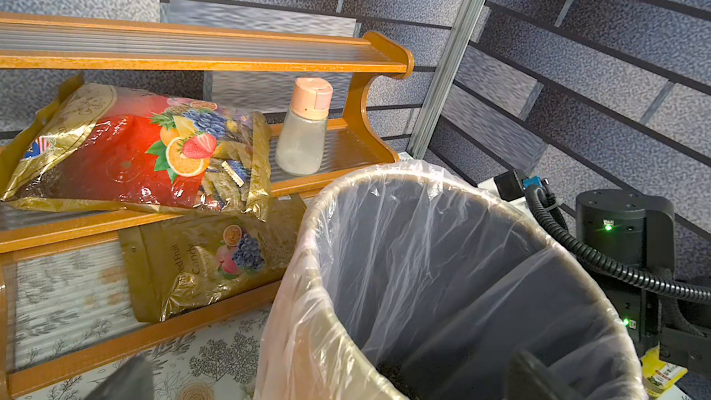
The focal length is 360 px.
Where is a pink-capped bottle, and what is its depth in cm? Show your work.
Pixel: (303, 136)
Edge pixels: (296, 175), (311, 77)
Span in the image = sqrt((311 - 296)^2 + (175 - 77)^2) = 99 px
Actual span: about 12.1 cm
Distance = focal length * actual span / span in the image = 360 * 12.1 / 99 = 44.0 cm
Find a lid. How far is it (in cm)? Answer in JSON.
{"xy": [313, 91], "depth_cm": 43.4}
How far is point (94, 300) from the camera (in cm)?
44.7
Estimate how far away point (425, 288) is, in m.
0.381
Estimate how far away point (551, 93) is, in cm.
72.0
